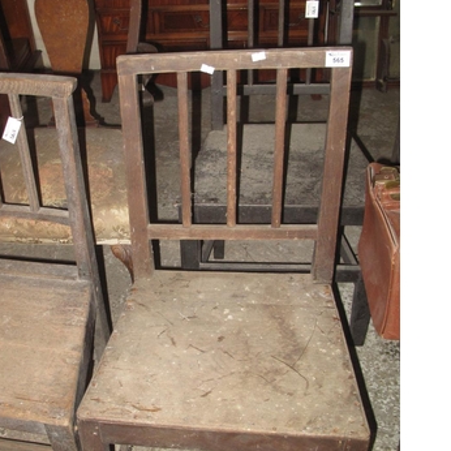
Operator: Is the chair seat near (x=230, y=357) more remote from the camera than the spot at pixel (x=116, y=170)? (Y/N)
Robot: N.
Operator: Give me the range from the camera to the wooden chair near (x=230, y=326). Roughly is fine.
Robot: 151cm.
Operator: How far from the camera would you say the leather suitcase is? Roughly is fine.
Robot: 156cm.
